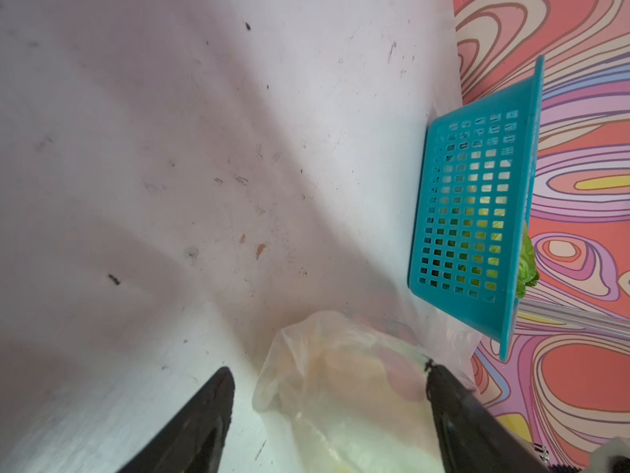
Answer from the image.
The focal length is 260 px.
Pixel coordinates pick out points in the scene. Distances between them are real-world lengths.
* **the spot at (234,193) distance from the spot at (353,223):** 10.5 centimetres
* **the spot at (129,328) distance from lens:** 10.0 centimetres
* **camera depth of the spot at (353,223):** 20.4 centimetres
* **depth to the spot at (339,145):** 18.0 centimetres
* **closer to viewer the spot at (597,258) vs the spot at (570,184):** the spot at (570,184)
* **Distance (the spot at (597,258), the spot at (129,328)):** 85.4 centimetres
